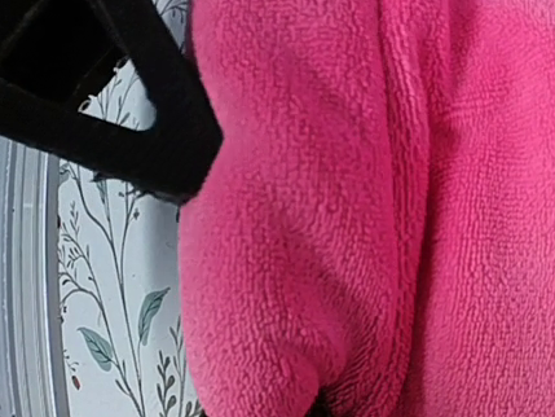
lens-to-pixel (67, 381) distance ... 20.1cm
range delta pixel (155, 247) minus pixel (181, 187) ... 7.9cm
distance camera to pixel (294, 333) ... 7.8cm
depth at pixel (220, 183) ... 8.6cm
Euclidean distance pixel (155, 247) to pixel (287, 163) ... 9.8cm
